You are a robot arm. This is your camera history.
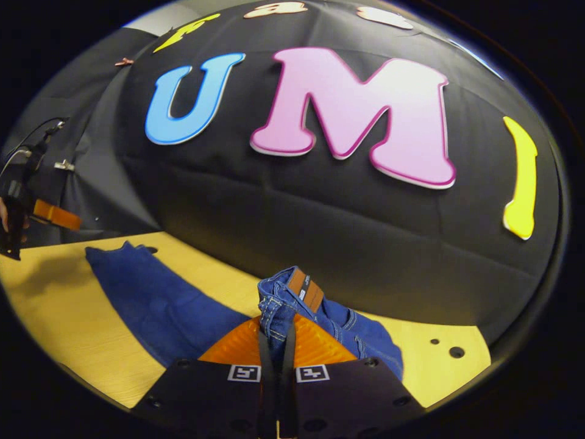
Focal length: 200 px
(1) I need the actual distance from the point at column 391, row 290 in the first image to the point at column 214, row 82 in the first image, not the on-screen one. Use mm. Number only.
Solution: 715
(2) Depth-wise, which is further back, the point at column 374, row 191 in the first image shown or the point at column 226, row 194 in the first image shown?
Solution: point at column 226, row 194 in the first image shown
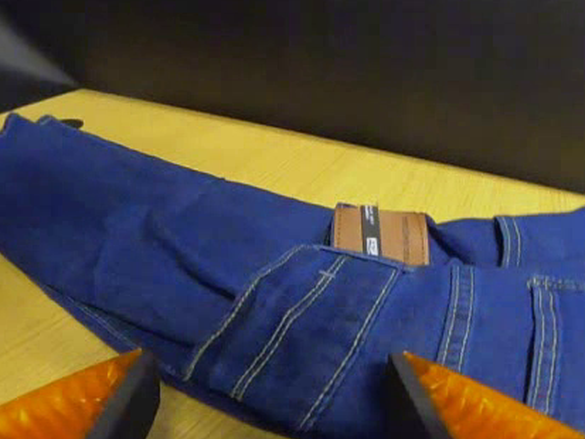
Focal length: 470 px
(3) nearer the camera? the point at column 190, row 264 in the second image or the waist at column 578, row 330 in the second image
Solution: waist at column 578, row 330 in the second image
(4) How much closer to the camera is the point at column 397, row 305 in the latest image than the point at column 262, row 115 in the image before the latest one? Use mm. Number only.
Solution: 143
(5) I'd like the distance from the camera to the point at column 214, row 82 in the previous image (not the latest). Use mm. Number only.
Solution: 348
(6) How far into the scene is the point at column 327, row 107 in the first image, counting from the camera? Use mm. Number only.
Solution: 307
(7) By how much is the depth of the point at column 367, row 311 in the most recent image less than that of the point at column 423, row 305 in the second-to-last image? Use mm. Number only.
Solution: 155
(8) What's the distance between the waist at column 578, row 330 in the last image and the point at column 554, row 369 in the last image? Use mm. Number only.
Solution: 31
